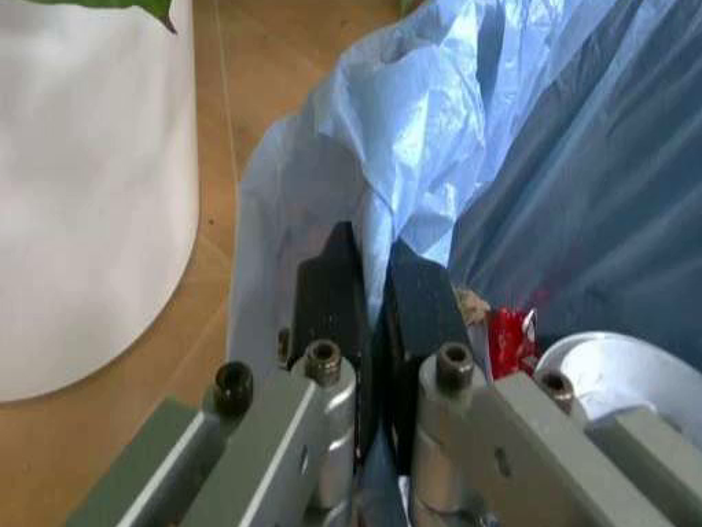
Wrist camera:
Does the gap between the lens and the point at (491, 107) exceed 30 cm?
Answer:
no
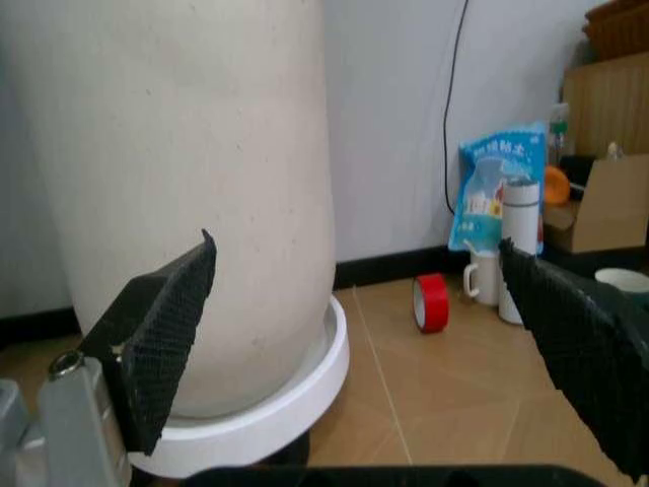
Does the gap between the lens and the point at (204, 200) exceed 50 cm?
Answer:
no
